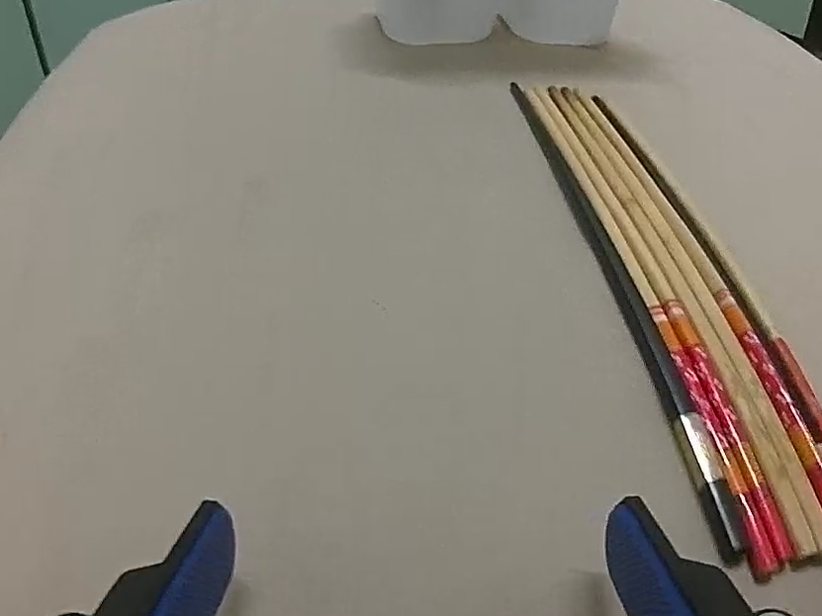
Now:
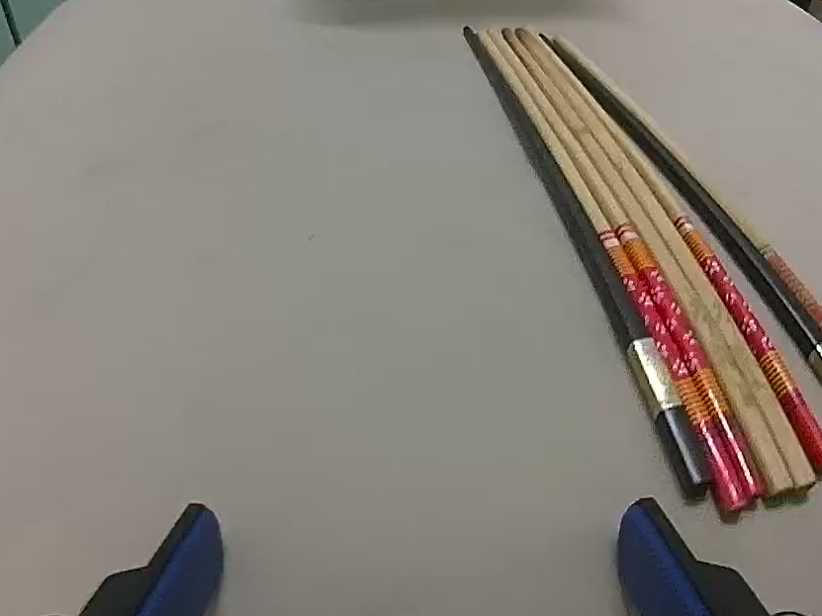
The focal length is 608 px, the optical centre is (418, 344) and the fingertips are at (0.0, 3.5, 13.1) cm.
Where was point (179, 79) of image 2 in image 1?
[231, 121]
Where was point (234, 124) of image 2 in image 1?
[291, 173]
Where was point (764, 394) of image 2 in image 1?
[793, 466]
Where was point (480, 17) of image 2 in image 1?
[524, 71]
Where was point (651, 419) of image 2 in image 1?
[695, 489]
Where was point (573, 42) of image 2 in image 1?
[616, 104]
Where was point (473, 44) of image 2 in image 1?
[520, 101]
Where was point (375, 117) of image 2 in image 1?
[429, 174]
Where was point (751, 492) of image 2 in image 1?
[781, 557]
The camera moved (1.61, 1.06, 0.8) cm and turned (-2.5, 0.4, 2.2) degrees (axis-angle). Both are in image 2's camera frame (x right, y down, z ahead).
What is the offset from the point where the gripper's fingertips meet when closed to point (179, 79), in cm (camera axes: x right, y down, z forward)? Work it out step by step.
In image 1: (231, 121)
Lens distortion: too large to triangulate
Estimated depth ≈ 24.5 cm
Right of the camera ≈ -11.0 cm
Down from the camera ≈ -12.2 cm
From the fingertips = (right, down, depth) − fingertips = (-11.0, -12.2, 24.5) − (0.0, 3.5, 13.1) = (-11.0, -15.7, 11.4) cm
Between the fingers? no
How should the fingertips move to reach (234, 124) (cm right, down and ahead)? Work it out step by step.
In image 1: (291, 173)
Lens distortion: too large to triangulate
Estimated depth ≈ 21.6 cm
Right of the camera ≈ -7.1 cm
Down from the camera ≈ -8.5 cm
From the fingertips = (right, down, depth) − fingertips = (-7.1, -8.5, 21.6) − (0.0, 3.5, 13.1) = (-7.1, -12.0, 8.5) cm
Between the fingers? no
